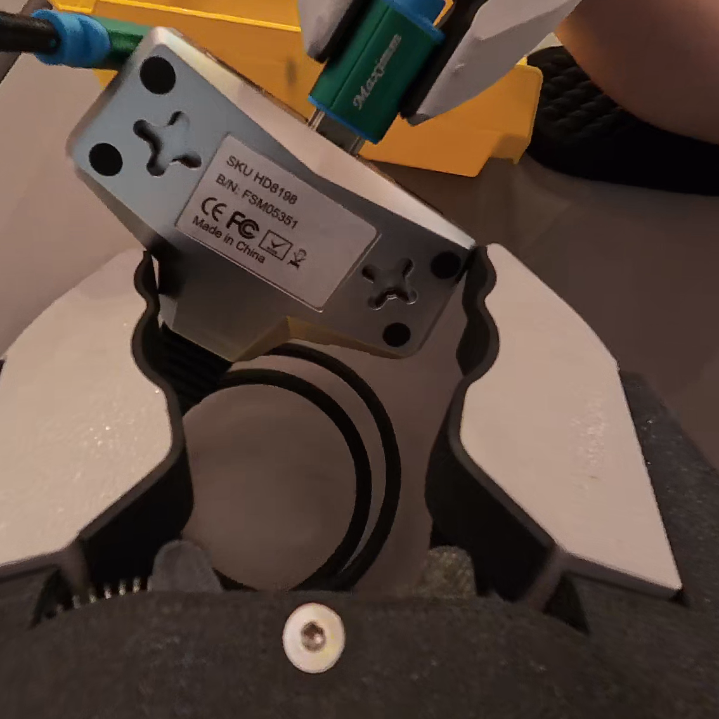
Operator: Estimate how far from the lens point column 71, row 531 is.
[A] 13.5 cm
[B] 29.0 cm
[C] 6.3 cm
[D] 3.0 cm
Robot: C
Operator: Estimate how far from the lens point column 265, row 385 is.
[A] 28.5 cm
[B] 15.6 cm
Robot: A
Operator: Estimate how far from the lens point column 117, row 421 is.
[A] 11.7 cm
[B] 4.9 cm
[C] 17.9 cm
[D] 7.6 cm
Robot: D
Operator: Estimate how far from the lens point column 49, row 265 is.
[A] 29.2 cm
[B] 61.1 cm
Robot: A
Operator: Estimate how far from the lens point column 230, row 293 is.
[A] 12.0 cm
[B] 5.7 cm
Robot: A
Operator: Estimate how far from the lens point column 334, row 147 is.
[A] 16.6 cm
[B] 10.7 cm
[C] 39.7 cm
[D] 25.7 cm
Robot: B
